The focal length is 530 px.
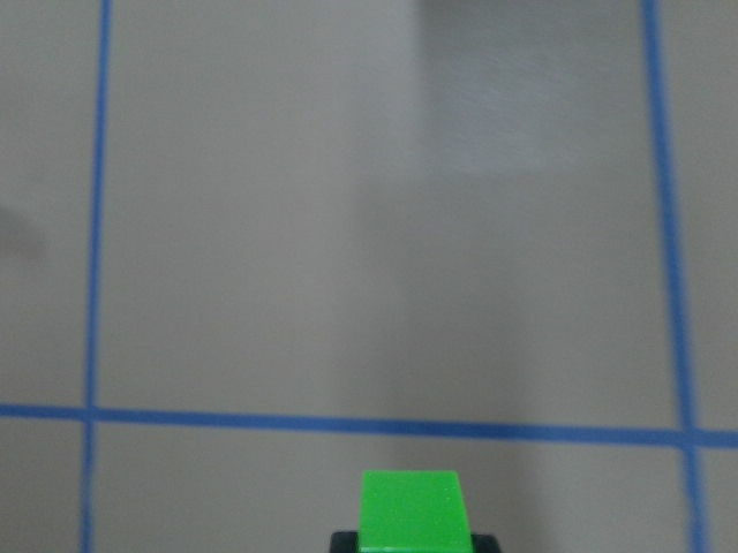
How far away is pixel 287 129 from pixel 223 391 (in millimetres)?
195

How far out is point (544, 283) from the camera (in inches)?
13.23

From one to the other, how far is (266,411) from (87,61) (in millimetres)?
318

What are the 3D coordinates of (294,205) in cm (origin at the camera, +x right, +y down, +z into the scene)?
(-5.4, -4.9, 38.0)

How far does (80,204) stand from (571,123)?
0.371m

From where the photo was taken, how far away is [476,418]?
1.111 ft

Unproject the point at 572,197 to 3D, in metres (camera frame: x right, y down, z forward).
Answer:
(0.127, -0.049, 0.336)

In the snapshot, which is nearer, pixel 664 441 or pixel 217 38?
pixel 664 441

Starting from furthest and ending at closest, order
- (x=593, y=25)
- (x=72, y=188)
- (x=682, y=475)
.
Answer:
(x=72, y=188) → (x=593, y=25) → (x=682, y=475)

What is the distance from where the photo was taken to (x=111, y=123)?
0.423 metres

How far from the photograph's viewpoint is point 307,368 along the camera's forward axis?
0.369 meters

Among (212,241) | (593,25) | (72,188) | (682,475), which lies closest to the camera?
(682,475)

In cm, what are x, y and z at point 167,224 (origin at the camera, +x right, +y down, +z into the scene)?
(-15.4, -3.9, 40.5)

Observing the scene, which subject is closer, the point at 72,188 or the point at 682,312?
the point at 682,312

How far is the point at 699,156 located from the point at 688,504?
0.205 meters

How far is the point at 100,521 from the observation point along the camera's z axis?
39.8 centimetres

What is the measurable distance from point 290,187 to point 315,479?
8.04 inches

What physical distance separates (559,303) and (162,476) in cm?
30.6

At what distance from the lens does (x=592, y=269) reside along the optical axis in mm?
330

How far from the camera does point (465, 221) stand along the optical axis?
350mm

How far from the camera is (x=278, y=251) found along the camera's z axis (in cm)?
38.1

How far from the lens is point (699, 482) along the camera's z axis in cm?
30.7

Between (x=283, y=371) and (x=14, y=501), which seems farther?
(x=14, y=501)
